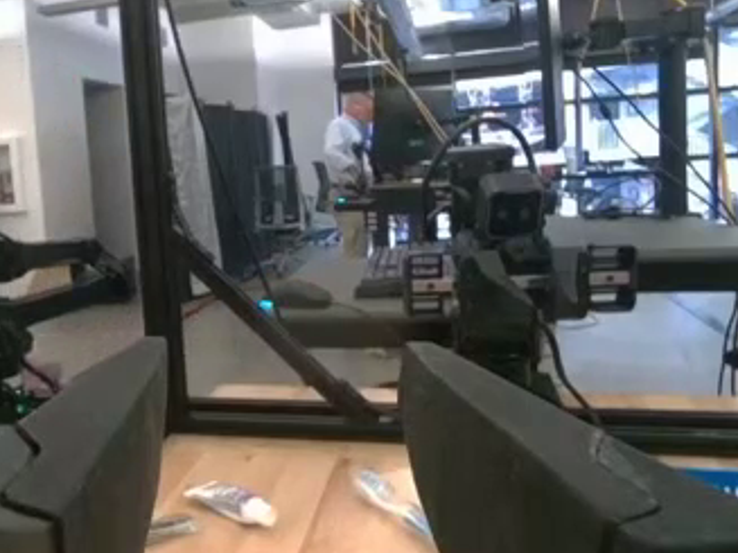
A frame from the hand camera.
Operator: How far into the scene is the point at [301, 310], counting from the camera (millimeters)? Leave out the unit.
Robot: 1143
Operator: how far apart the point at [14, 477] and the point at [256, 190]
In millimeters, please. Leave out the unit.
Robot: 4632
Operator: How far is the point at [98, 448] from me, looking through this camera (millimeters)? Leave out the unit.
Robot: 69
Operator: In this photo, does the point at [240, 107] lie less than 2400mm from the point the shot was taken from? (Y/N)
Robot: N
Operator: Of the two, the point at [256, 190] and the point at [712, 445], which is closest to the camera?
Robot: point at [712, 445]
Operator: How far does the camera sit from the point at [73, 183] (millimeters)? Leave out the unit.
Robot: 5112
